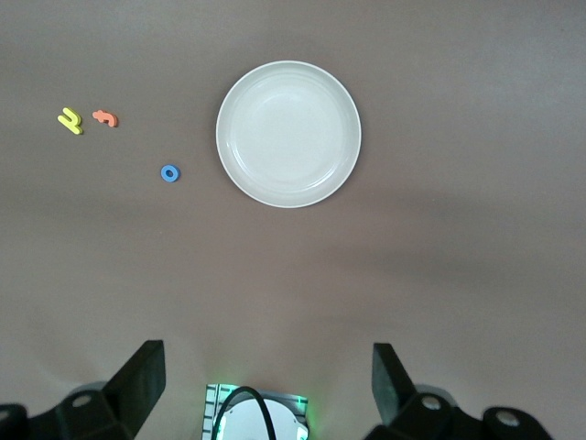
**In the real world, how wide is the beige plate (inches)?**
around 7.8 inches

